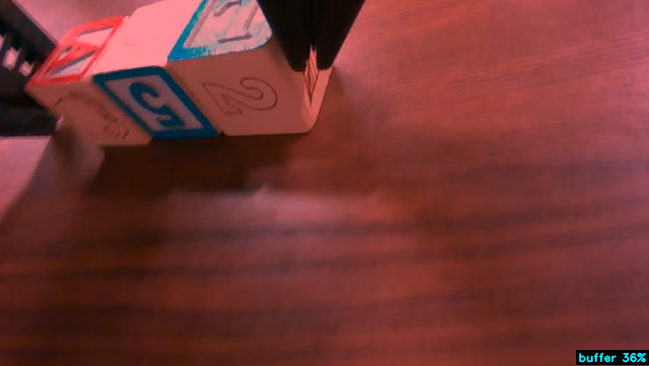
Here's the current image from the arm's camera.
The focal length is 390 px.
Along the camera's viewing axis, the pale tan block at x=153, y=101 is 11.0 cm out.
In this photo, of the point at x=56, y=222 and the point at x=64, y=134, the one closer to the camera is the point at x=56, y=222.
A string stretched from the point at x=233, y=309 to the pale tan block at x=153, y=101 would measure 6.3 cm.
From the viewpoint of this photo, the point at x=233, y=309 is 8.9 cm away.
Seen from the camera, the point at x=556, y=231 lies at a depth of 7.7 cm.
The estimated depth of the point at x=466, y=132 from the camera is 9.6 cm.
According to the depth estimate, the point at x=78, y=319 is 10.1 cm from the camera.
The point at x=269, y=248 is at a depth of 9.5 cm.
